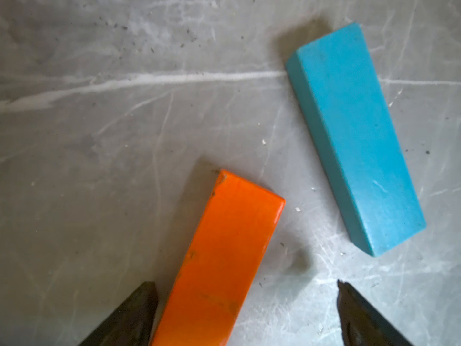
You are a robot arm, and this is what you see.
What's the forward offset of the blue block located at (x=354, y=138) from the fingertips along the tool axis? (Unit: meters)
Roughly 0.025 meters.

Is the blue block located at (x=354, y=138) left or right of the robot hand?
Right, no doubt.

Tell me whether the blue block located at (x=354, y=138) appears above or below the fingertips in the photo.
The blue block located at (x=354, y=138) appears above the fingertips in the photo.

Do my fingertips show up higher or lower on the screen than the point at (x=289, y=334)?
In the photo, the fingertips appear higher than the point at (x=289, y=334).

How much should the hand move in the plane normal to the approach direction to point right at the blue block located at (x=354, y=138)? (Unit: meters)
It's 0.047 meters right and 0.058 meters up.

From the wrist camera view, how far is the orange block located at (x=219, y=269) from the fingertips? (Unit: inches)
0.8 inches in a straight line.

